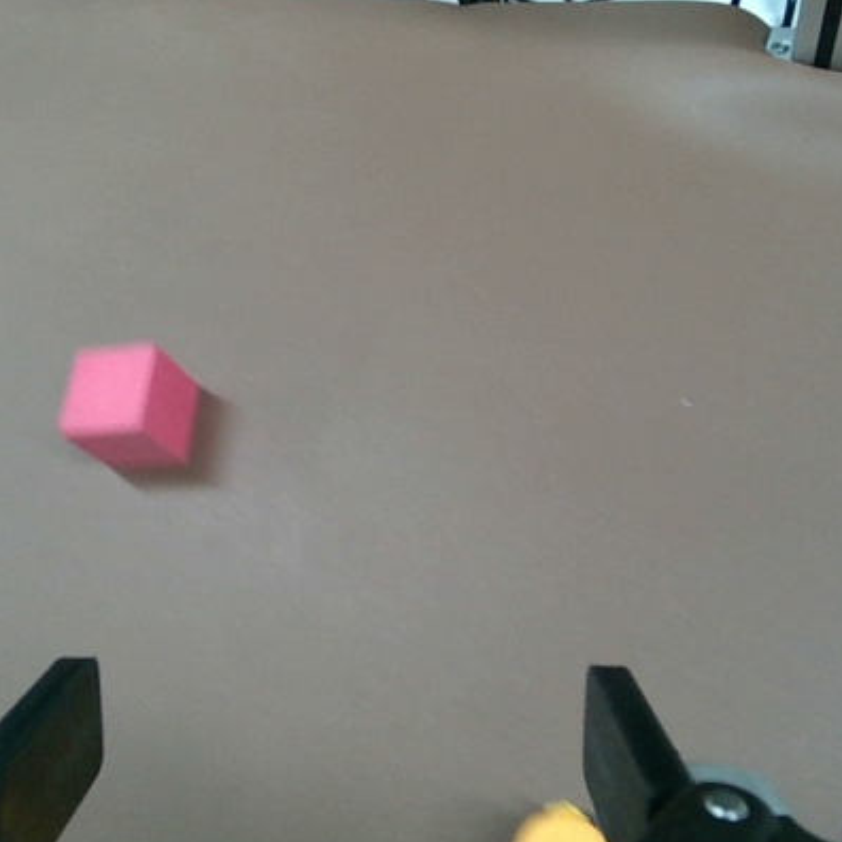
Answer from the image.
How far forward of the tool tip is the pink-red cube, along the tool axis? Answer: 0.349 metres
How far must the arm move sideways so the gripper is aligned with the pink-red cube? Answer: Left by 0.154 metres
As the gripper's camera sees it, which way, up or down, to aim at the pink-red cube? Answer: Up
